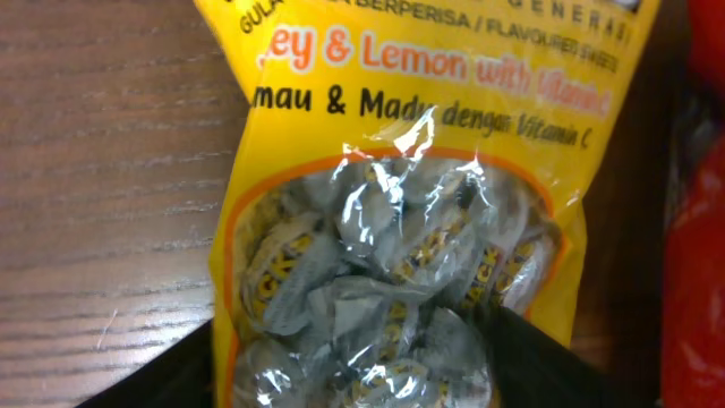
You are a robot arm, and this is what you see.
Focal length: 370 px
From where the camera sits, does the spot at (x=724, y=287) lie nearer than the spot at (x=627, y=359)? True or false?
True.
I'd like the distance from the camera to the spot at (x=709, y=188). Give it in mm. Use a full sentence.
The depth at the spot at (x=709, y=188) is 86 mm.
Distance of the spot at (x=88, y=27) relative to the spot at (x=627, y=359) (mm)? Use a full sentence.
Measured point to point, the spot at (x=627, y=359) and the spot at (x=88, y=27) are 181 mm apart.
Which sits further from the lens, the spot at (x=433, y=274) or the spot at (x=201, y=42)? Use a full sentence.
Checking the spot at (x=201, y=42) against the spot at (x=433, y=274), the farther from the camera turns out to be the spot at (x=201, y=42).
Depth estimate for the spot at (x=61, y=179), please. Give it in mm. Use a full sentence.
The distance between the lens and the spot at (x=61, y=179) is 97 mm.
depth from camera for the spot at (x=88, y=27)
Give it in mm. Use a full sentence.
The spot at (x=88, y=27) has a depth from the camera of 93 mm.
